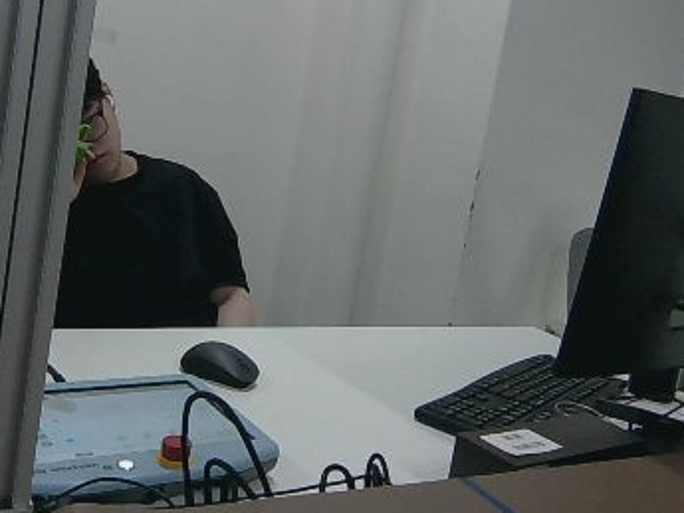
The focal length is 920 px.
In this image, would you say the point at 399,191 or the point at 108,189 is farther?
the point at 399,191

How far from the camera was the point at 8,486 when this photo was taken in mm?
547

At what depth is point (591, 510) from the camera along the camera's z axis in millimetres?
780

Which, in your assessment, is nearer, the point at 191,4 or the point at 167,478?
the point at 167,478

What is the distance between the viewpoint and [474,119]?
7.760 feet

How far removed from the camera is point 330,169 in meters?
2.745

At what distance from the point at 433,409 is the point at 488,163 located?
1.268m

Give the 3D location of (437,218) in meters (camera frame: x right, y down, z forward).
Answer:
(0.249, -0.101, 2.450)

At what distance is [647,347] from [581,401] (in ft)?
0.856

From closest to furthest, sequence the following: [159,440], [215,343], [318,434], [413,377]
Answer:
[159,440], [318,434], [215,343], [413,377]

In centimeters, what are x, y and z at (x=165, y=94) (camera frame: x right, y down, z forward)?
(-50.0, -46.1, 255.8)

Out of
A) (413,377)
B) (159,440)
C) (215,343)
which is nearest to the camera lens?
(159,440)

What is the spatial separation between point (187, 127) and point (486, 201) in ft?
2.879

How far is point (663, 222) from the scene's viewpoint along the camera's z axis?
41.38 inches

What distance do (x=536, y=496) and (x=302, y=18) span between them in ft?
7.107

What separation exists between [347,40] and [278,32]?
0.685ft

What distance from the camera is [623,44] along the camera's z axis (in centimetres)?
256.3

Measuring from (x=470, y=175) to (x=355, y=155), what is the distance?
0.405m

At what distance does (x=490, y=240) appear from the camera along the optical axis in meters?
2.435

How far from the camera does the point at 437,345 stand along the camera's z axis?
5.117 ft

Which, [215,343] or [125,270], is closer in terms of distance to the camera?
[215,343]

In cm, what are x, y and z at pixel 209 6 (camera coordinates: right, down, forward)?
(-37.8, -71.3, 256.5)

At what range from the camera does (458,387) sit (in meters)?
1.368
